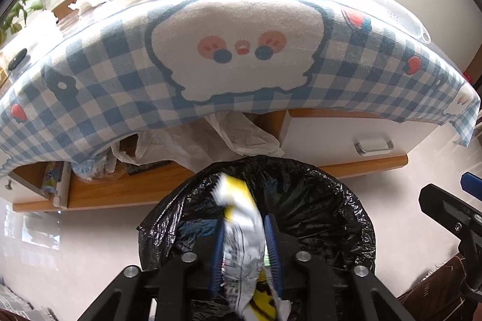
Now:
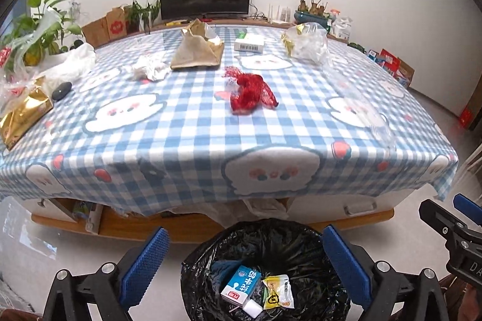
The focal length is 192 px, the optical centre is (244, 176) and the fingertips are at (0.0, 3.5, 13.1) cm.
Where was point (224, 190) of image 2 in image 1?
[166, 92]
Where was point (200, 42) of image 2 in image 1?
out of view
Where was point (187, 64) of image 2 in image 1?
out of view
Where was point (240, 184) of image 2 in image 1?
[187, 75]
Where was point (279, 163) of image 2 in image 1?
[247, 20]
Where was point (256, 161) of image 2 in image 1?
[204, 19]
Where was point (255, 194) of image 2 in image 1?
[220, 99]
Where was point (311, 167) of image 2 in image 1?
[308, 33]
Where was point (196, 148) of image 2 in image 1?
[106, 20]
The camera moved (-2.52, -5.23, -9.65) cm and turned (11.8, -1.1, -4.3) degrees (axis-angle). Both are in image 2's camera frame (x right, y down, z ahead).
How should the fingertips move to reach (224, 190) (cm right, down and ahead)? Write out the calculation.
In image 1: (166, 92)
Lens distortion: too large to triangulate
Depth ≈ 22.1 cm
Right of the camera = (x - centre x) * depth / focal length = (224 - 244) * 22.1 / 192 = -2.3 cm
Down from the camera = (y - centre y) * depth / focal length = (190 - 176) * 22.1 / 192 = 1.6 cm
Offset = (right, down, depth) - fingertips = (-2.3, 1.6, 22.1) - (0.0, 3.5, 13.1) = (-2.3, -1.9, 9.0) cm
Between the fingers? no
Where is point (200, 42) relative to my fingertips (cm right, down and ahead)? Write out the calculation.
In image 1: out of view, so can't triangulate
Depth ≈ 23.5 cm
Right of the camera ≈ -6.8 cm
Down from the camera ≈ -20.4 cm
Offset = (right, down, depth) - fingertips = (-6.8, -20.4, 23.5) - (0.0, 3.5, 13.1) = (-6.8, -23.9, 10.4) cm
Between the fingers? no
